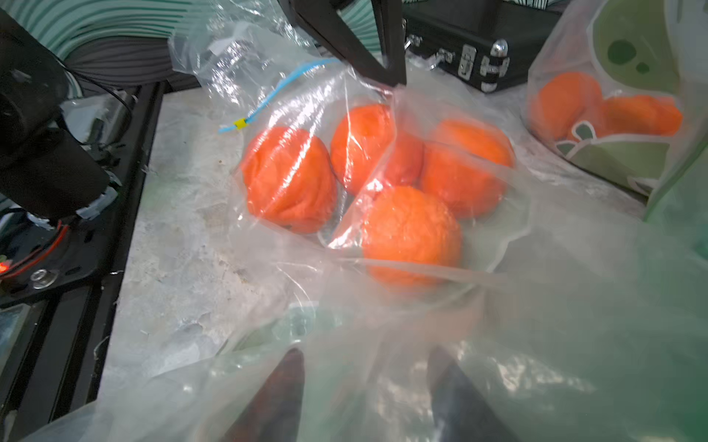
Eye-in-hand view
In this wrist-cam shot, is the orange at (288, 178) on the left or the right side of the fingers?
left
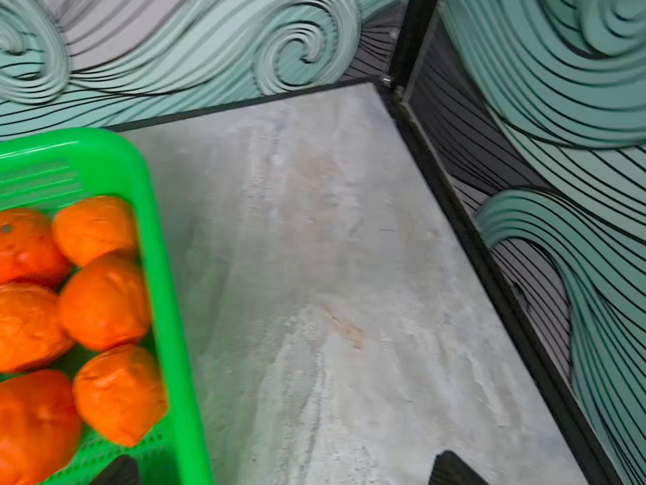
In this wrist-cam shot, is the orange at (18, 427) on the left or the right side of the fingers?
left
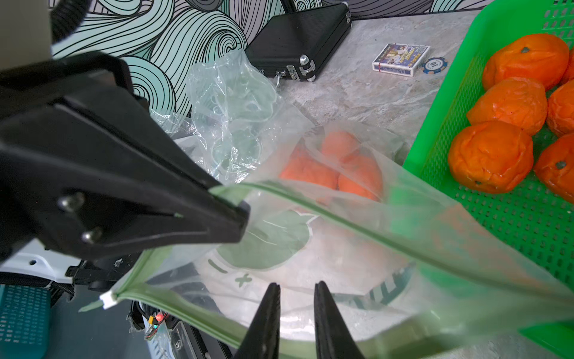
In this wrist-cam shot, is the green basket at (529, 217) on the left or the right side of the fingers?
right
